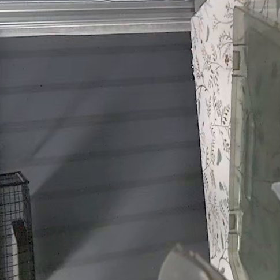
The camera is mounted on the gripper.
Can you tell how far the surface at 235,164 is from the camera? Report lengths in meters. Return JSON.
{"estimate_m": 0.458}
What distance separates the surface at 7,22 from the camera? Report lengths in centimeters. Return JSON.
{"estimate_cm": 68.0}
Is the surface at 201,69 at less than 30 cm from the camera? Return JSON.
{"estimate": false}
